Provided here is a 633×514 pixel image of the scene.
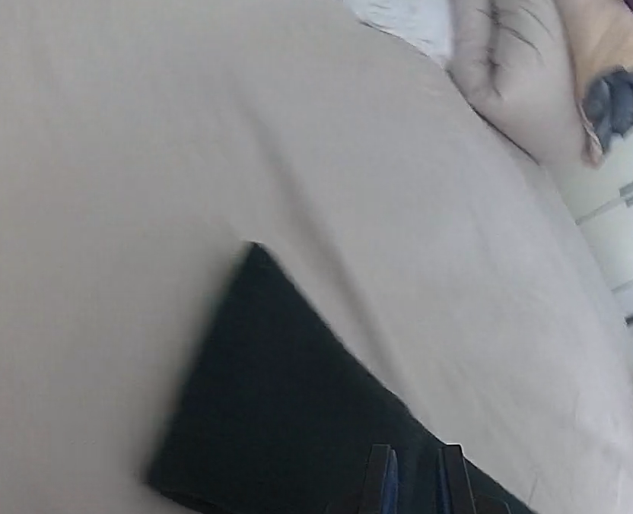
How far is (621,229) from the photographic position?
204.9cm

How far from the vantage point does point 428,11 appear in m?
0.860

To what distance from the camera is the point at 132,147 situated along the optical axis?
0.204 m

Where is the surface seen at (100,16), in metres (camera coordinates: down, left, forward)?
(-0.145, 0.133, 0.230)

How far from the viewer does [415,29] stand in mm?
822

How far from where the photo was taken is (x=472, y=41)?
924 mm

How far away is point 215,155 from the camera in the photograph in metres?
0.244

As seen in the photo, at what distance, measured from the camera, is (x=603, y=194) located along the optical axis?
207.4cm

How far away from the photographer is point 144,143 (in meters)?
0.210

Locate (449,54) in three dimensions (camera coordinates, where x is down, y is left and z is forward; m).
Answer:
(-0.447, -0.261, 0.921)

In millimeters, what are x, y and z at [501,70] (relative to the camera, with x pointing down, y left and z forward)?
(-410, -366, 888)

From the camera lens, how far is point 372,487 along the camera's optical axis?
93 mm
